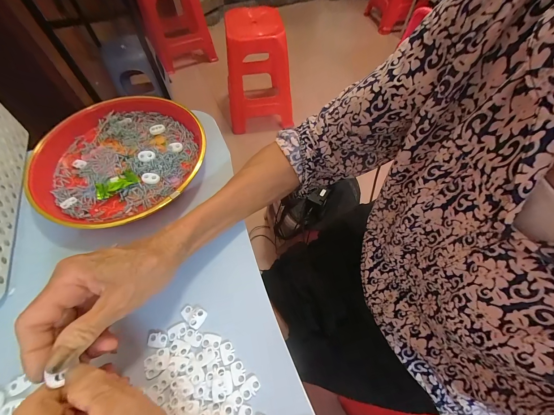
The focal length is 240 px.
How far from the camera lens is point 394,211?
1.049ft

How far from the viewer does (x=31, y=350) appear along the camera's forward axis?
17.1 centimetres

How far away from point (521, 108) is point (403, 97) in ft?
0.28

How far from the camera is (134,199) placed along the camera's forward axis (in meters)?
0.31

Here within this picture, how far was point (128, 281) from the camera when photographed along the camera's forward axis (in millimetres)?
193

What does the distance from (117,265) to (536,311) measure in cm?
31.7

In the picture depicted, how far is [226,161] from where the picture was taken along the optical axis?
1.163ft

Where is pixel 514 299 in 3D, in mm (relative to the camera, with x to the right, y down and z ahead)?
(180, 69, 183)

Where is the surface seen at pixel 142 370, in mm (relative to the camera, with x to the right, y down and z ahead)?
(-126, 152, 225)

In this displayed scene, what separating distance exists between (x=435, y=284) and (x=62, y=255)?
1.405 feet

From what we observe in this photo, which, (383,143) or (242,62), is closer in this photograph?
(383,143)

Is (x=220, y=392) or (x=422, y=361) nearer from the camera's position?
(x=220, y=392)

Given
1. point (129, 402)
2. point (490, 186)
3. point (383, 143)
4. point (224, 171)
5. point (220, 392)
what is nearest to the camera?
point (129, 402)

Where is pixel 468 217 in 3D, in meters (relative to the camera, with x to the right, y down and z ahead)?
(0.168, 0.009, 0.212)

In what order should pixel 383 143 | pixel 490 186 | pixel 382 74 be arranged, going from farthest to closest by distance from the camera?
1. pixel 383 143
2. pixel 382 74
3. pixel 490 186

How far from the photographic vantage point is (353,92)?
262mm

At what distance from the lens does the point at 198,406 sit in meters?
0.21

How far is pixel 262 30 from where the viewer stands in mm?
1097

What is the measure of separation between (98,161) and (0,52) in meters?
1.51

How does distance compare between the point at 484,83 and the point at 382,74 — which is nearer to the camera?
the point at 484,83

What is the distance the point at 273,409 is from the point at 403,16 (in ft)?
8.51

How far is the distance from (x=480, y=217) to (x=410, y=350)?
21.5 cm

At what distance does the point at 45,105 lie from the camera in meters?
1.43
